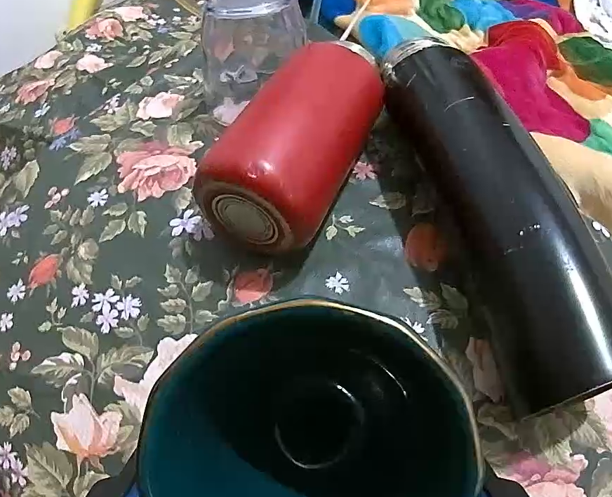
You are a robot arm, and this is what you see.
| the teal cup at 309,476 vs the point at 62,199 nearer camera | the teal cup at 309,476 |
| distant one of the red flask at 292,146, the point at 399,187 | the point at 399,187 |
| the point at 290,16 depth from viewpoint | 23.0 cm |
